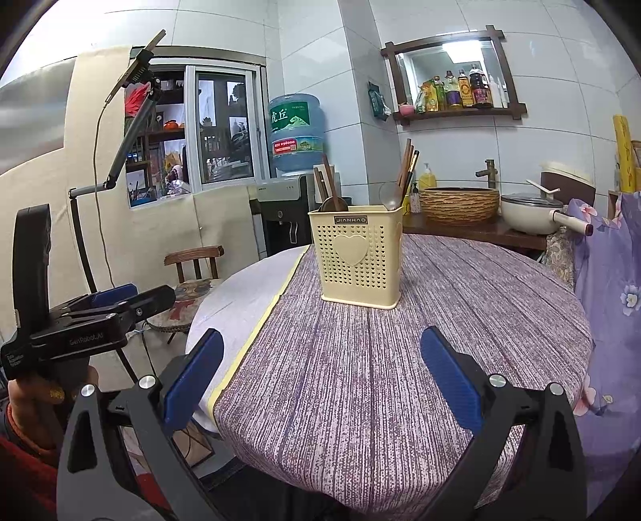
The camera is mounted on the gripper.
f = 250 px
<question>For this photo, is the surface at (x=223, y=134) or the surface at (x=169, y=253) closer to the camera?
A) the surface at (x=169, y=253) B) the surface at (x=223, y=134)</question>
<answer>A) the surface at (x=169, y=253)</answer>
<question>Find the distance between the surface at (x=170, y=165) and the surface at (x=313, y=341).
A) 237cm B) 166cm C) 339cm D) 117cm</question>
<answer>D) 117cm</answer>
<question>Measure the straight-line distance from the surface at (x=227, y=58) to the surface at (x=444, y=118).
A) 123cm B) 65cm</question>
<answer>A) 123cm</answer>
<question>how far away is the surface at (x=367, y=117) from the surface at (x=169, y=253)
A) 231cm B) 111cm</question>
<answer>B) 111cm</answer>
